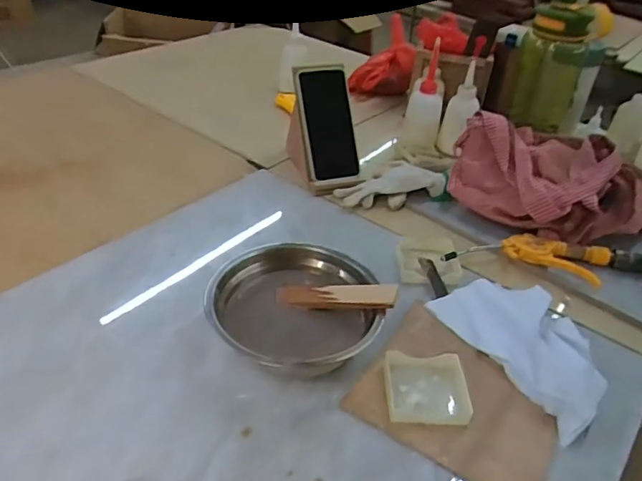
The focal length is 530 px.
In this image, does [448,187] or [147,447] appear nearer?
[147,447]

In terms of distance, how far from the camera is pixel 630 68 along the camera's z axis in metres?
1.502

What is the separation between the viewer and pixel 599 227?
2.320ft

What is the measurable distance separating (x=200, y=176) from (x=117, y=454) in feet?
1.525

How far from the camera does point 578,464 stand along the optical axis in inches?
18.40

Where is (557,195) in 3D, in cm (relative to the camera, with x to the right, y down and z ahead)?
(31.3, -5.9, 69.9)

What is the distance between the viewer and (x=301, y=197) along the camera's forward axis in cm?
79.6

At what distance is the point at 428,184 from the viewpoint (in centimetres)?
78.8

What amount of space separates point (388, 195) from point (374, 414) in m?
0.378

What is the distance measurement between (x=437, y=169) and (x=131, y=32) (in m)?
1.633

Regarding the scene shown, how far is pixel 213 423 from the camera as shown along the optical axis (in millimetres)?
477

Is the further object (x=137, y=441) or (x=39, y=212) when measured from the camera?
(x=39, y=212)

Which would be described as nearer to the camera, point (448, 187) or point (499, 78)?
point (448, 187)

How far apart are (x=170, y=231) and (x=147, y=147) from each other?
0.662 feet

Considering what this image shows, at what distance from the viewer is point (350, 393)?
514 mm

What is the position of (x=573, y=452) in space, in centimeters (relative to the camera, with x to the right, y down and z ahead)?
(23.0, 19.3, 48.2)

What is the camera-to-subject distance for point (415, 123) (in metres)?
0.927

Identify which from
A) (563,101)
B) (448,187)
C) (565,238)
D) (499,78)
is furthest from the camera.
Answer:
(499,78)

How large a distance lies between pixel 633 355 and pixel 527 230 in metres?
0.216

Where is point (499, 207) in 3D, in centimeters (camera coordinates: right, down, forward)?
(24.8, -4.5, 73.3)

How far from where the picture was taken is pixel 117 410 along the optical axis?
488 millimetres

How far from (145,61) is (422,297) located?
2.856 feet

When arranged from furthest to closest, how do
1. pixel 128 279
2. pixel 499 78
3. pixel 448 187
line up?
pixel 499 78
pixel 448 187
pixel 128 279
